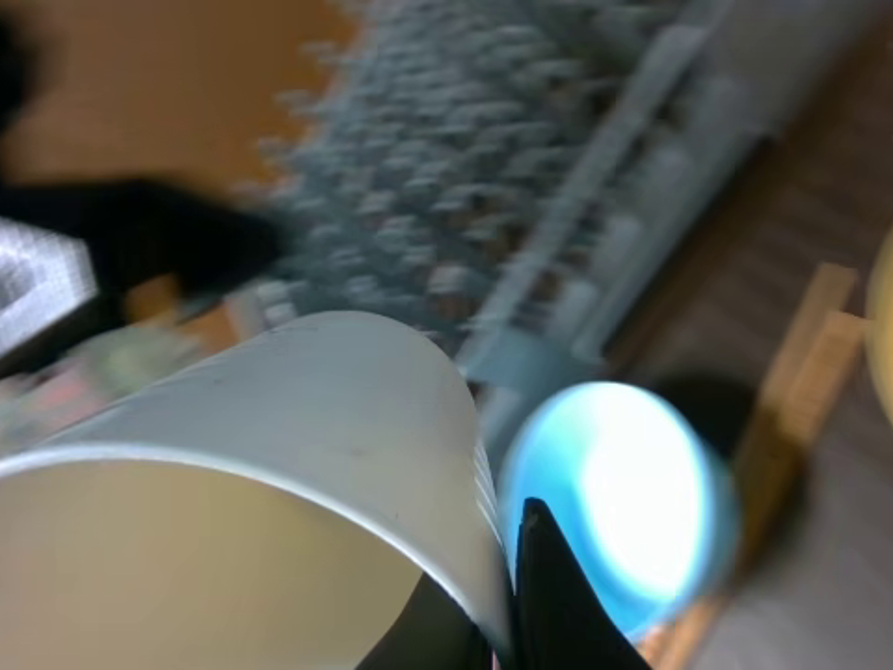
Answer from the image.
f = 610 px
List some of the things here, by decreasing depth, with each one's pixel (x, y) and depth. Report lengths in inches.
1. gray metal dish rack: [505, 181], 17.6 in
2. light blue cup: [648, 512], 12.5 in

